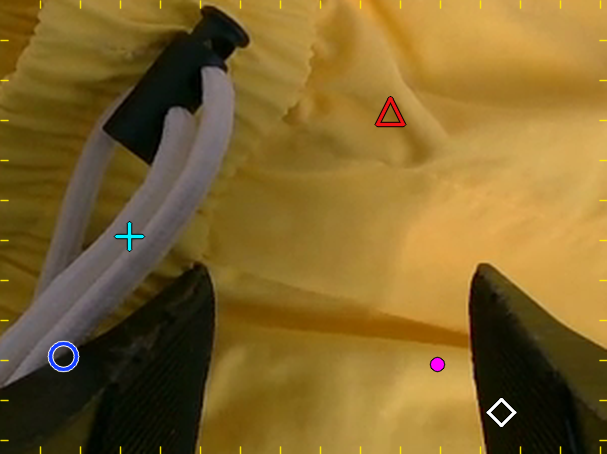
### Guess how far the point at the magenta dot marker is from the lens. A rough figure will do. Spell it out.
eighteen centimetres

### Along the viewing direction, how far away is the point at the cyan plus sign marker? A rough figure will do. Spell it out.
ten centimetres

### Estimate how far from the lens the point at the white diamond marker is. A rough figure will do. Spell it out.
twelve centimetres

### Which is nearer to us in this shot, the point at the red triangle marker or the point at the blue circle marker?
the point at the blue circle marker

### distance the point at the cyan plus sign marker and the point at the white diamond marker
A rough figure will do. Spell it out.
six centimetres

